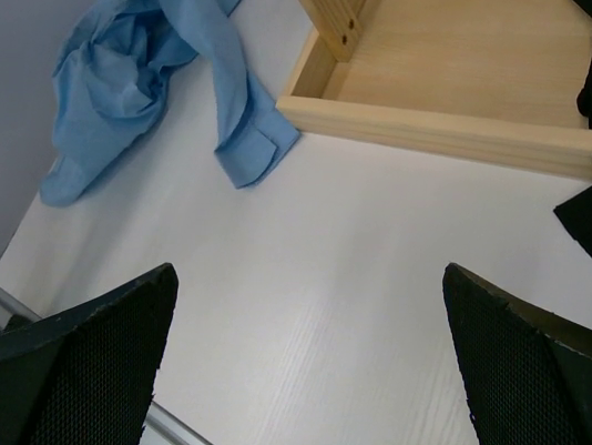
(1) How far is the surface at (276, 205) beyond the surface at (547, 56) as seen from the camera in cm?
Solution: 10.2
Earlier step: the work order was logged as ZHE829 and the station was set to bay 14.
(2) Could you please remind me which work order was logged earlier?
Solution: Work order ZHE829
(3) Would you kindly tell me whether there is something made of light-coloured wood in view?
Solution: Yes, there is a light-coloured wooden item at the upper right.
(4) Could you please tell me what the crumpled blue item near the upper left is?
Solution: It is a piece of plain blue fabric that looks like a shirt, with what appears to be a cuffed sleeve.
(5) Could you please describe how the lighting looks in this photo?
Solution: The lighting is soft and fairly even, with gentle shading and no harsh glare.
